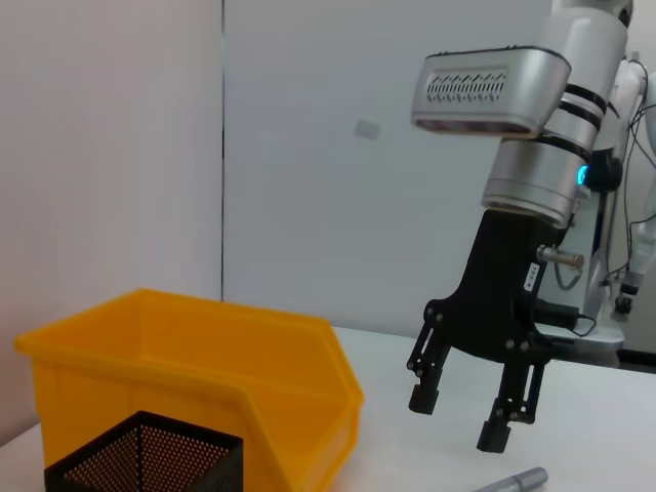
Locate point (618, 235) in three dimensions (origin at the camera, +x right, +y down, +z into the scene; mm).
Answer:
(1103, -49, 2337)

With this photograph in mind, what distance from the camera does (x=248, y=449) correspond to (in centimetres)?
38.5

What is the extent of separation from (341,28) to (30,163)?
1.343 ft

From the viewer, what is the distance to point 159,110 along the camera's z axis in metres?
0.70

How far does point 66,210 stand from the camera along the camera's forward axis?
0.58 metres

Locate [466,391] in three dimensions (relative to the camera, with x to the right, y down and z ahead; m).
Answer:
(0.154, 0.150, 0.660)

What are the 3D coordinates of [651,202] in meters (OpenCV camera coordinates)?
(1.091, -0.152, 2.084)

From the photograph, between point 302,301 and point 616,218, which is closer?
point 302,301

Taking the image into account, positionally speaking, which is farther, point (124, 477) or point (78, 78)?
point (78, 78)

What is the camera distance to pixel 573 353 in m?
2.28

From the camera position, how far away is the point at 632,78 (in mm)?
2066

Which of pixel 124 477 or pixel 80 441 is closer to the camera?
pixel 124 477

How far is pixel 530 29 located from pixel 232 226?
0.45 m

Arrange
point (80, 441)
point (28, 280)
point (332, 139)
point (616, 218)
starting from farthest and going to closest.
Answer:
point (616, 218), point (332, 139), point (28, 280), point (80, 441)

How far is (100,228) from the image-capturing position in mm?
626

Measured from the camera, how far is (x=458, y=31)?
0.73 metres

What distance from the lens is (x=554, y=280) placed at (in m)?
2.42

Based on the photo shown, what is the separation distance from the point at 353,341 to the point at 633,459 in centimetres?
34.1

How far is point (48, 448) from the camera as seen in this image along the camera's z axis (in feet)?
1.51

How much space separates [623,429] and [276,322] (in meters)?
0.35

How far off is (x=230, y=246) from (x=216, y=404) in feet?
1.63

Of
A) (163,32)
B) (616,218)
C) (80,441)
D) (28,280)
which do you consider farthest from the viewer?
(616,218)

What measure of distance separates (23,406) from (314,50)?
1.688 ft
